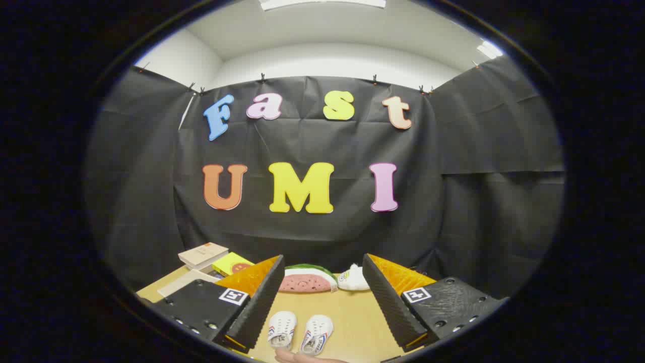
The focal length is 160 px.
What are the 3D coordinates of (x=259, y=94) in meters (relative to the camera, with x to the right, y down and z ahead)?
(-0.478, -0.743, 0.900)

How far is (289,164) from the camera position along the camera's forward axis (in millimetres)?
881

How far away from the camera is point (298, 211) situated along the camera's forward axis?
0.86 m

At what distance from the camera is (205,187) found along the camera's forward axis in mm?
832

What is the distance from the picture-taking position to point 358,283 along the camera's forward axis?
0.54 m

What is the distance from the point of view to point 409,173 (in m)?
0.91

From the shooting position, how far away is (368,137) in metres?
0.91

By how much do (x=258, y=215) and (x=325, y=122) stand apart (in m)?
0.73

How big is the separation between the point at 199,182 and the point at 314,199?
2.585ft

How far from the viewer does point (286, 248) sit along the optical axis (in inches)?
32.67

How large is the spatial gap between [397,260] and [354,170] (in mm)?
717

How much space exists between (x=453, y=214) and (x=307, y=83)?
1.39 meters

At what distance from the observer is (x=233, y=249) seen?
806mm

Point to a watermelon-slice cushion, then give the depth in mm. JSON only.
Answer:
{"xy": [307, 280], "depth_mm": 553}

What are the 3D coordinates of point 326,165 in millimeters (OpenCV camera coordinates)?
(-3, -126, 891)

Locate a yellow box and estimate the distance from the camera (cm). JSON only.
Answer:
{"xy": [232, 263], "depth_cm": 57.1}

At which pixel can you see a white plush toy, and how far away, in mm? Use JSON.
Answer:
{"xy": [353, 278], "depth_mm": 552}

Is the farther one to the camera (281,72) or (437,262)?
(281,72)

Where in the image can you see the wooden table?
(352, 318)
